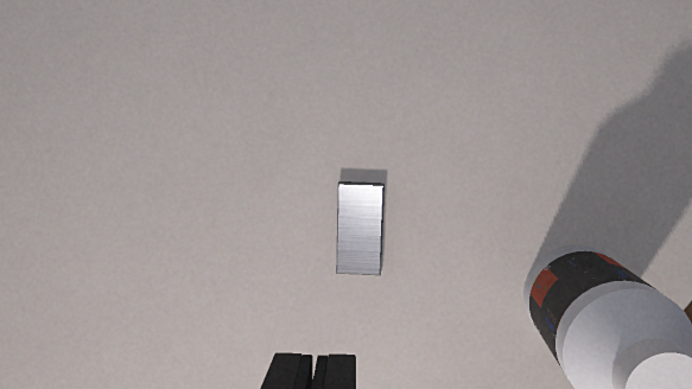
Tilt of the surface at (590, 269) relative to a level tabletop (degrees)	90
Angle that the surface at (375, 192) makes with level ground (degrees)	1
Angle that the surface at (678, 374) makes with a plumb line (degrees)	90
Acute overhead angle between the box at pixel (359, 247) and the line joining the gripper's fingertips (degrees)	90
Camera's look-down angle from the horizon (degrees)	80
